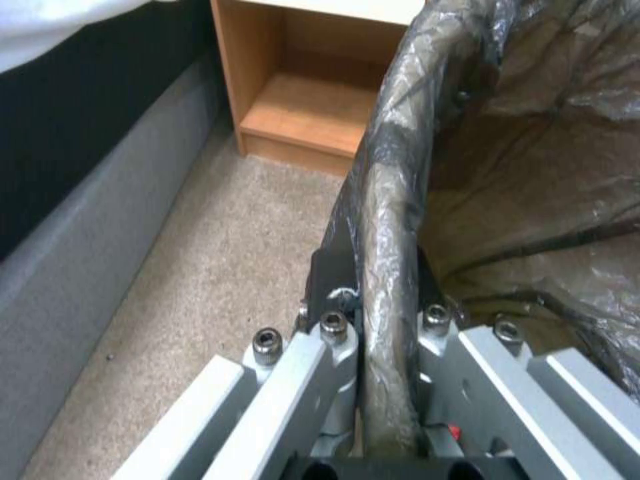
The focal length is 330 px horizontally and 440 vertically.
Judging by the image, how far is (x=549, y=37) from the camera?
16.3cm

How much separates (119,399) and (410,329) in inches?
21.14

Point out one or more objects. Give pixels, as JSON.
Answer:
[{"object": "bag", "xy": [533, 179]}]

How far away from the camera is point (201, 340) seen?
541 mm

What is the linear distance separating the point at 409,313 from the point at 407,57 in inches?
3.17

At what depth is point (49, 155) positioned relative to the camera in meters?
0.41

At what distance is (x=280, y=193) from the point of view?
71.8 cm

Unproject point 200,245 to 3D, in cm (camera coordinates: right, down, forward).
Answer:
(-24.2, -0.5, 64.3)

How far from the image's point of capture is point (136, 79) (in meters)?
0.53

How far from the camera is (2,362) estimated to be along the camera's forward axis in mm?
390

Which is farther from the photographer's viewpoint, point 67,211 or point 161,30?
point 161,30

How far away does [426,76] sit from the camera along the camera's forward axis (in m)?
0.13

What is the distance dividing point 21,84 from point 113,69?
13.5 cm

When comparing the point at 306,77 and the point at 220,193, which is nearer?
the point at 220,193

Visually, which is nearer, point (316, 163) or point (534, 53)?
point (534, 53)

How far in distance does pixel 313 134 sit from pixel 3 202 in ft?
1.68

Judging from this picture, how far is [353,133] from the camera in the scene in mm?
709

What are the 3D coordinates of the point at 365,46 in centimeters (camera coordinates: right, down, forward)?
(11.2, -39.8, 84.5)
